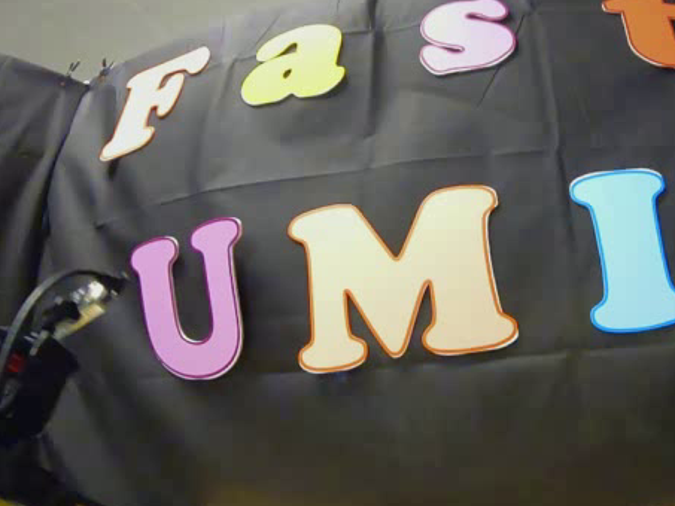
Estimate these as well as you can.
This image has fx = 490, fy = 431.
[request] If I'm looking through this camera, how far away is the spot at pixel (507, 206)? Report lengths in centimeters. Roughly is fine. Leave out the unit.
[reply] 77
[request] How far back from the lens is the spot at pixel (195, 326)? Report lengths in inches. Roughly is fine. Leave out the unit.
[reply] 37
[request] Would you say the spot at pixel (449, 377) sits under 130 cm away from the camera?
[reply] Yes.
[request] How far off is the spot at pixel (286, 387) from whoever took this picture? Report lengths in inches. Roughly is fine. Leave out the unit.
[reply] 32
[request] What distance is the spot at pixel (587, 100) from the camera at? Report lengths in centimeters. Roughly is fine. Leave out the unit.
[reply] 79
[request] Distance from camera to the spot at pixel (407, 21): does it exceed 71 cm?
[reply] Yes.
